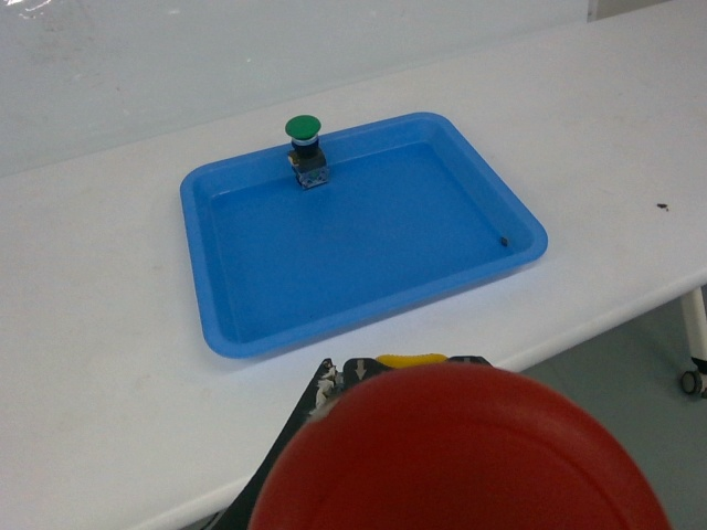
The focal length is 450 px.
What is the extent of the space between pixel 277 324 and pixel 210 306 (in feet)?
0.199

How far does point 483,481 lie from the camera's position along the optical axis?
0.254ft

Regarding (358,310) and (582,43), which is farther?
(582,43)

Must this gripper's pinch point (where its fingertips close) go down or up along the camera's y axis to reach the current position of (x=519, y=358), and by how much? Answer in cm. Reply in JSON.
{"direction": "down", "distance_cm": 4.8}

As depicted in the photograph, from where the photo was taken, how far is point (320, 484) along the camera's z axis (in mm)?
68

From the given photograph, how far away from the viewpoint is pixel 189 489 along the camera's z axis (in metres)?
0.322

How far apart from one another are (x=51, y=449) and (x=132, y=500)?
84mm

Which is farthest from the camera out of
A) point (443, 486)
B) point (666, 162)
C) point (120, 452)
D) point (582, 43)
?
point (582, 43)

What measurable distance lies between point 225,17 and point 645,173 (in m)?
0.564

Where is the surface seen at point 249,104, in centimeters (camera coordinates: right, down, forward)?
(-16.7, -25.0, 64.4)

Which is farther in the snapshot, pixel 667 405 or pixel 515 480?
pixel 667 405

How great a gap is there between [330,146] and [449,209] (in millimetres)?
160

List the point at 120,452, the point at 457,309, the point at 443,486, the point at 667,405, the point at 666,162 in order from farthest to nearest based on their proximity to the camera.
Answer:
the point at 667,405, the point at 666,162, the point at 457,309, the point at 120,452, the point at 443,486

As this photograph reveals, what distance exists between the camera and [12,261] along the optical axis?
0.468m

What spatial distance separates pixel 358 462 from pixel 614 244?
0.466 meters

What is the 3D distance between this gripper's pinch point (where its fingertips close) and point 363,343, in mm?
292

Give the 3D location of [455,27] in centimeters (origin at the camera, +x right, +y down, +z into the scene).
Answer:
(14.6, -39.8, 70.4)

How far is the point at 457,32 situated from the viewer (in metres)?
0.709

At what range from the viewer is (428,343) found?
0.388 metres

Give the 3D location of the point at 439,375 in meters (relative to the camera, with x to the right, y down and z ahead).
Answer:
(0.014, 0.019, 0.082)

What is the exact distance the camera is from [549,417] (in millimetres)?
73

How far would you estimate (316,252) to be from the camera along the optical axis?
0.454 metres

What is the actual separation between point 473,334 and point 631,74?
0.533m

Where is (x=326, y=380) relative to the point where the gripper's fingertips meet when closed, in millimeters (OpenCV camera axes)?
(-20, 9, 34)

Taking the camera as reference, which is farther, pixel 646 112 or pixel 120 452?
pixel 646 112

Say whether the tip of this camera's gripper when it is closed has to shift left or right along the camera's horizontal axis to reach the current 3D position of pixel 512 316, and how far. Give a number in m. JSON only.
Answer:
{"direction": "right", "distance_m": 0.125}

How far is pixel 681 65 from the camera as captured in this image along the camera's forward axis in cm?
66.6
